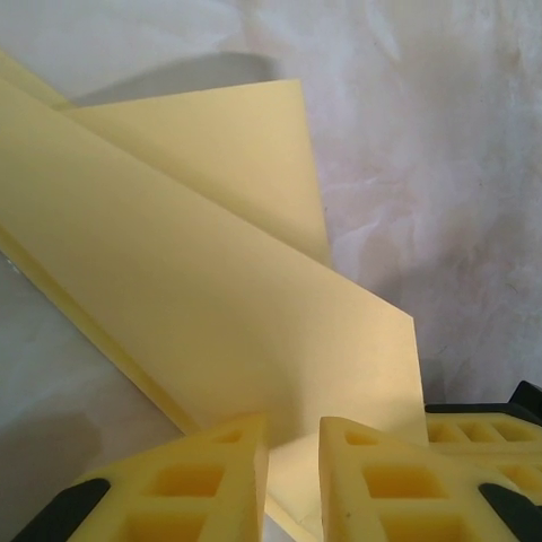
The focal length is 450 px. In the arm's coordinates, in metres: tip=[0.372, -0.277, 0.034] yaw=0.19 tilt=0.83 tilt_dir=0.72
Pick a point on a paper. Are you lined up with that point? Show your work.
Paper: pixel (198, 282)
Where the gripper would land if lowered vertically: (294, 436)
Offset right in the picture ≈ -0.022 m
Offset up in the picture ≈ 0.034 m
Picture right, in the arm's axes = (cos(yaw), sin(yaw)) = (cos(0.19), sin(0.19)) = (0.982, 0.189)
Picture up, in the arm's axes = (-sin(yaw), cos(yaw)) = (-0.189, 0.982)
Move = offset right * picture right + offset up * picture up = -0.022 * (0.982, 0.189) + 0.034 * (-0.189, 0.982) = (-0.028, 0.029) m
Goal = tip + move = (0.372, -0.277) + (-0.028, 0.029) = (0.344, -0.248) m
Distance to move = sqrt((-0.028)^2 + 0.029^2) = 0.040 m
Lined up (within 0.02 m)? 0.040 >= 0.02, so no
